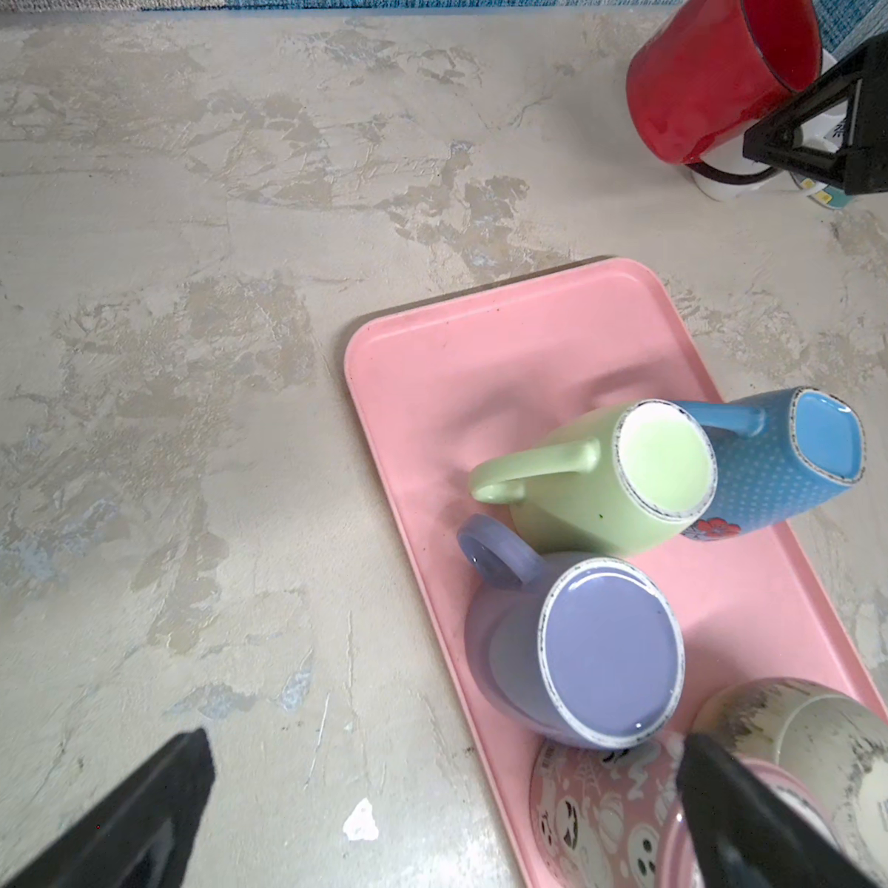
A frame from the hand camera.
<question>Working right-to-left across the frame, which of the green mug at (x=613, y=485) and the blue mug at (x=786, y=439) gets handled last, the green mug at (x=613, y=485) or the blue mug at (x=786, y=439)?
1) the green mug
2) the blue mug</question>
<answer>1</answer>
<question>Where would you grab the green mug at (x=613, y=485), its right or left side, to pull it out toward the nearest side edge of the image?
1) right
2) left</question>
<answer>1</answer>
